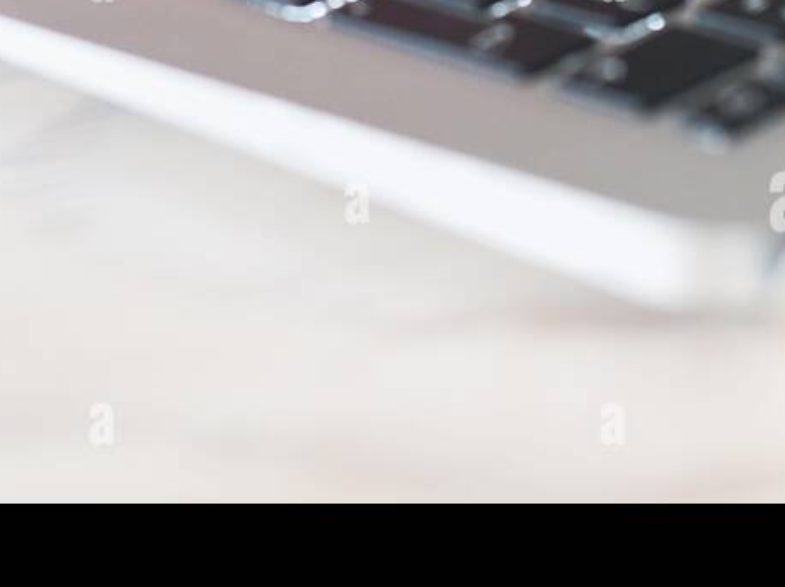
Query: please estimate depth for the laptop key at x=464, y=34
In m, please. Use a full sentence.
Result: Judging by eye, the laptop key at x=464, y=34 is 0.518 meters from the camera.
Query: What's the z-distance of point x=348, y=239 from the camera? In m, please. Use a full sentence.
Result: From the lens, point x=348, y=239 is about 0.508 meters away.
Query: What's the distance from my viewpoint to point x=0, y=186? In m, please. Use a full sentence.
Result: Relative to the camera, point x=0, y=186 sits at a depth of 0.524 meters.
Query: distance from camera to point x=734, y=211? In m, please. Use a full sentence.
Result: The camera is separated from point x=734, y=211 by 0.471 meters.
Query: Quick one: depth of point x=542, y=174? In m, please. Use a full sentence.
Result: The distance between the lens and point x=542, y=174 is 0.481 meters.
